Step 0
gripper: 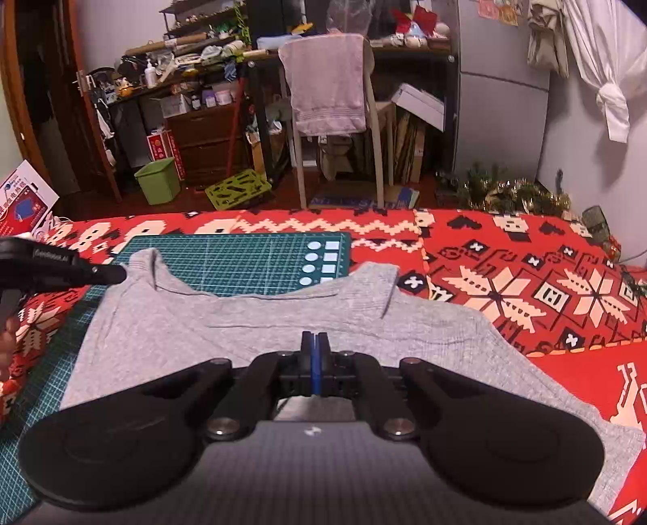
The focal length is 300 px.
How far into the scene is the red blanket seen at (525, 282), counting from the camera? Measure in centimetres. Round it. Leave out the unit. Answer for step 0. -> 24
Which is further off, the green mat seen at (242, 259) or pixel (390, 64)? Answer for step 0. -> pixel (390, 64)
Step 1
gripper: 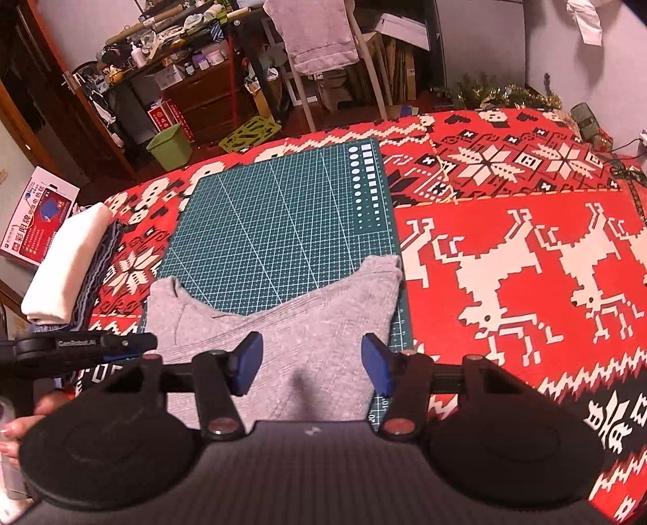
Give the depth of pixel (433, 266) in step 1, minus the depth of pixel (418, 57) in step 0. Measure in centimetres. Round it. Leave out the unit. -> -83
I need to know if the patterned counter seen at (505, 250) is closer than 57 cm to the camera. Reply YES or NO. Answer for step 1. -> YES
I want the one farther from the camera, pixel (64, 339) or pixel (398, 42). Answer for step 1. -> pixel (398, 42)
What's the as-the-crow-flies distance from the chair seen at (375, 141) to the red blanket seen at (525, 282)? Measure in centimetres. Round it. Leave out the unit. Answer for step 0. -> 94
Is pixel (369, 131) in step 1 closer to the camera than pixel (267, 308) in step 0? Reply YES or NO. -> NO
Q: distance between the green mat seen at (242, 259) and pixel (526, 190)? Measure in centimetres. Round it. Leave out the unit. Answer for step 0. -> 141
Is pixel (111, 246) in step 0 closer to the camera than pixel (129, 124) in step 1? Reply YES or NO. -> YES
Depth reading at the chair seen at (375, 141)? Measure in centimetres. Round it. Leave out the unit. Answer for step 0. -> 104
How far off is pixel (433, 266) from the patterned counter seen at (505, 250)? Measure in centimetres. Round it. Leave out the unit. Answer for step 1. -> 8
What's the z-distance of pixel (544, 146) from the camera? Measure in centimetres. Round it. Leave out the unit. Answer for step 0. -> 119
